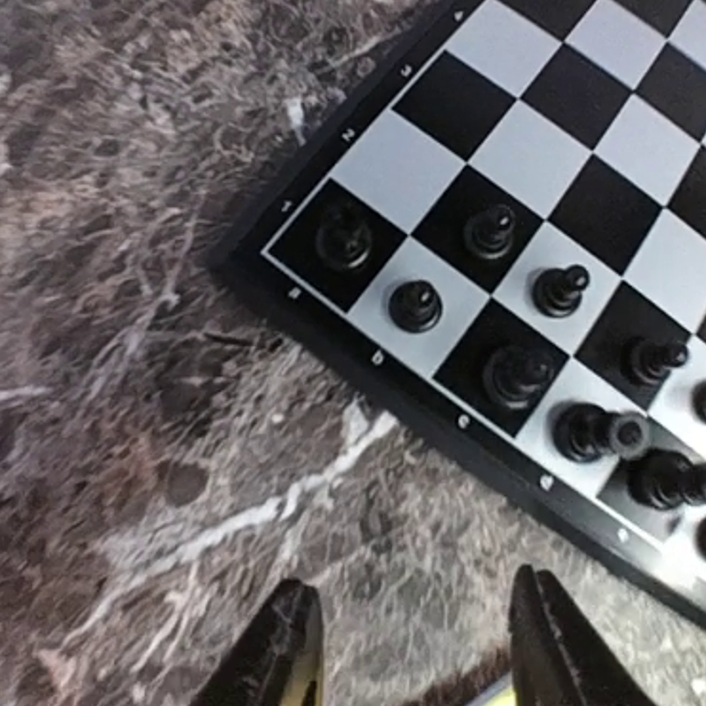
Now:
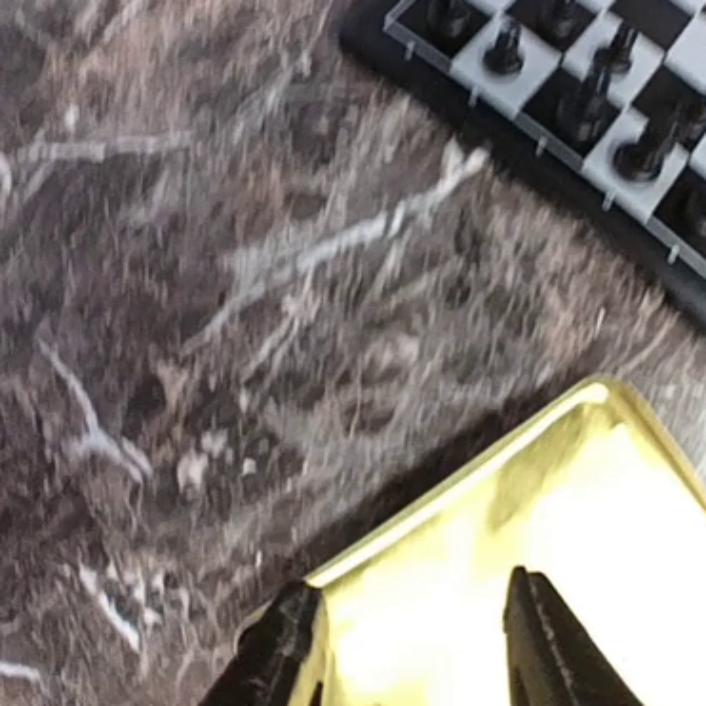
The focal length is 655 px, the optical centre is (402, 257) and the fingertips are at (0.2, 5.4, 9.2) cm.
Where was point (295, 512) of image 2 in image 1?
out of view
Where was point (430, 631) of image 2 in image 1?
out of view
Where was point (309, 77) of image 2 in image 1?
[175, 319]
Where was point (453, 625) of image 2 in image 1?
out of view
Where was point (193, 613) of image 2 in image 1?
out of view
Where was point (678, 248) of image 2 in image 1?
[630, 527]
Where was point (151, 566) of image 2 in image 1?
out of view
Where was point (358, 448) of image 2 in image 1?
out of view
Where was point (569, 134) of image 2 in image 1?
[499, 404]
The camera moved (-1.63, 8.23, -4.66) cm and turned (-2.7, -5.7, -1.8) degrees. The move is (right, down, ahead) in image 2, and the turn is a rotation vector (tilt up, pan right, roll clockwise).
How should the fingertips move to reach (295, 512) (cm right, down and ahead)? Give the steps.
In image 1: out of view, so can't triangulate
Depth ≈ 22.5 cm
Right of the camera ≈ -3.9 cm
Down from the camera ≈ 9.3 cm
From the fingertips = (right, down, depth) - fingertips = (-3.9, 9.3, 22.5) - (0.2, 5.4, 9.2) = (-4.1, 3.9, 13.3) cm
Between the fingers? no
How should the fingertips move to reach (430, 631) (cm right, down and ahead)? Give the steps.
In image 1: out of view, so can't triangulate
Depth ≈ 21.3 cm
Right of the camera ≈ 1.1 cm
Down from the camera ≈ 13.7 cm
From the fingertips = (right, down, depth) - fingertips = (1.1, 13.7, 21.3) - (0.2, 5.4, 9.2) = (0.9, 8.3, 12.1) cm
Between the fingers? no
